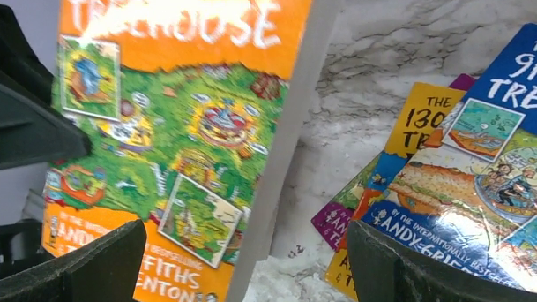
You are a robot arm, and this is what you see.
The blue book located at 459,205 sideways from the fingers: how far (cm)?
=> right by 15.1 cm
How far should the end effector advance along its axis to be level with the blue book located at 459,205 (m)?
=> approximately 0.064 m
